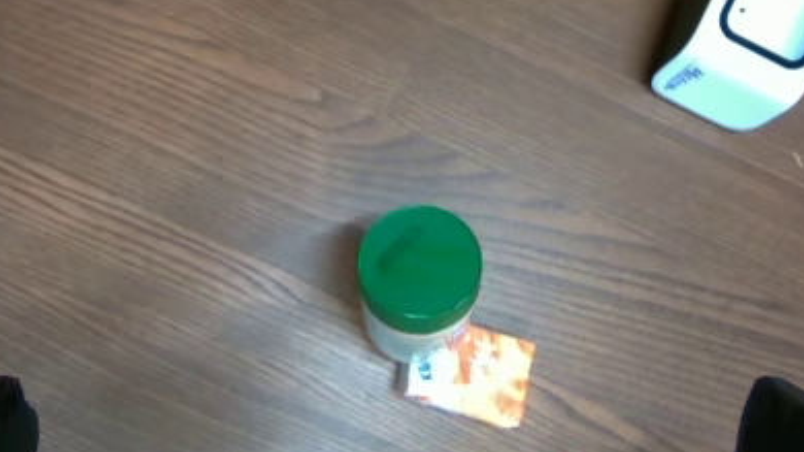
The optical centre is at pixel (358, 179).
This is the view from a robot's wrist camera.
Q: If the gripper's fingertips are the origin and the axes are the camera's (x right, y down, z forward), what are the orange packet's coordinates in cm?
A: (6.7, 8.8, 30.9)
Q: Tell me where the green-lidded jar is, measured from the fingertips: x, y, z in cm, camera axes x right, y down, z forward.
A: (3.5, 0.5, 26.0)
